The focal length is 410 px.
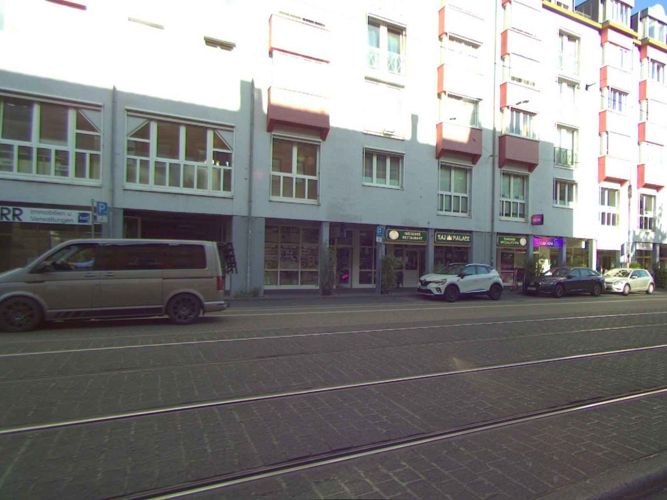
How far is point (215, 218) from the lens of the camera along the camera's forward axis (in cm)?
2158

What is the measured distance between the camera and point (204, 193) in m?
15.8

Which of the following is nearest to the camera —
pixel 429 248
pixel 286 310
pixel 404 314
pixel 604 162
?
pixel 404 314

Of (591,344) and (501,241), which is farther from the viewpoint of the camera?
(501,241)

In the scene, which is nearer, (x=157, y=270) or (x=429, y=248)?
(x=157, y=270)

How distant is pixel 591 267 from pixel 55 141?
28.0 m

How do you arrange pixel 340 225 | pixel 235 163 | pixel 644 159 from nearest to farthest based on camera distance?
1. pixel 235 163
2. pixel 340 225
3. pixel 644 159

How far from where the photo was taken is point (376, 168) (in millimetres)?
19206

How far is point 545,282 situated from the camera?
19791mm

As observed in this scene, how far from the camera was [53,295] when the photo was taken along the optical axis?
865 cm

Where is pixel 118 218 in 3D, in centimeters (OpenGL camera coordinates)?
(-743, 104, -1464)

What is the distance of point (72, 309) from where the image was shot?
875cm

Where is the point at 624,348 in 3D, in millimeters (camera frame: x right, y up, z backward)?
(4702, -1533, -6366)

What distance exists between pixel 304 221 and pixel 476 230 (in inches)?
352

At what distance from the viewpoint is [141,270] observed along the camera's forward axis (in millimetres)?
9239

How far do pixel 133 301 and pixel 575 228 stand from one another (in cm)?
2459

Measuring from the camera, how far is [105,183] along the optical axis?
570 inches

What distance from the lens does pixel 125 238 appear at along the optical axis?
30.5 feet

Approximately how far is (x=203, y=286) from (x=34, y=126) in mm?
9067

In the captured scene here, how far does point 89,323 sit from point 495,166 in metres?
19.7

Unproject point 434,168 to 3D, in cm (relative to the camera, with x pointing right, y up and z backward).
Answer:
(499, 385, -2004)

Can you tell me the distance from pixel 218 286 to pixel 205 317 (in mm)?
863

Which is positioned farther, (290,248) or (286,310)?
(290,248)
